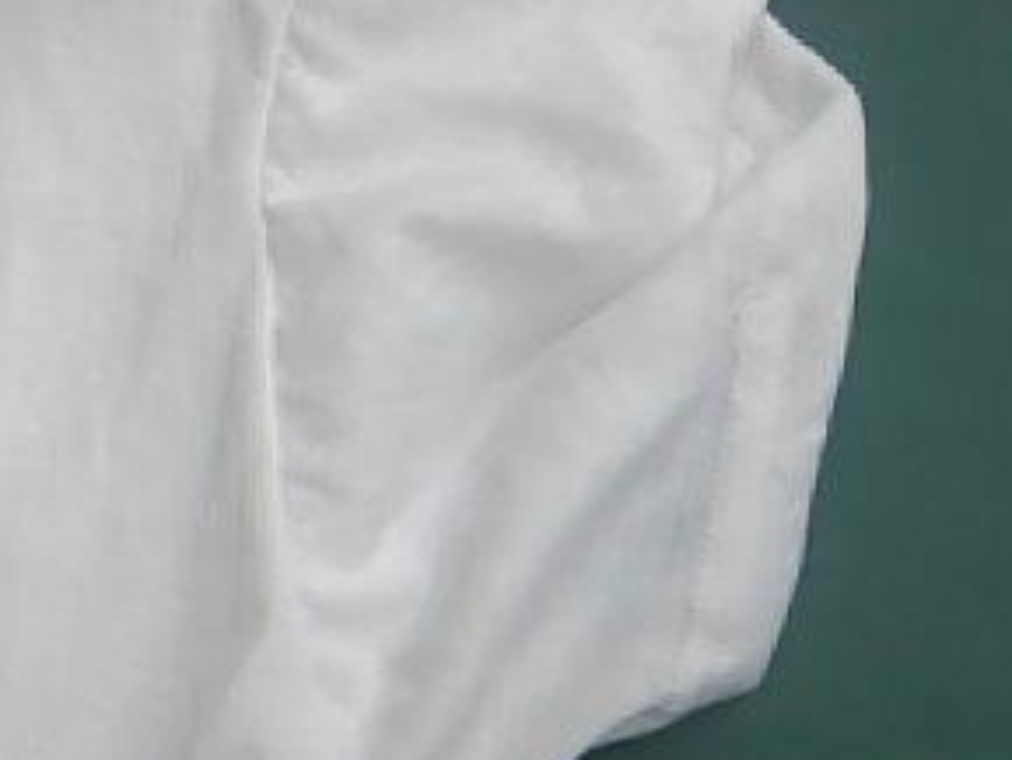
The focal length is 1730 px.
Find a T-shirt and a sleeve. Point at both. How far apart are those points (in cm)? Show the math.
T-shirt: at (92, 344), depth ≈ 30.8 cm
Sleeve: at (565, 194), depth ≈ 29.2 cm
Difference across the image ≈ 8.7 cm
Depth difference = 30.8 − 29.2 = 1.6 cm
Straight-line distance = √(difference across the image² + depth difference²) = √(8.7² + 1.6²) = 8.8 cm
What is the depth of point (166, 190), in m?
0.310
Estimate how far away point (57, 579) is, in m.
0.305
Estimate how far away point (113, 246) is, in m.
0.310
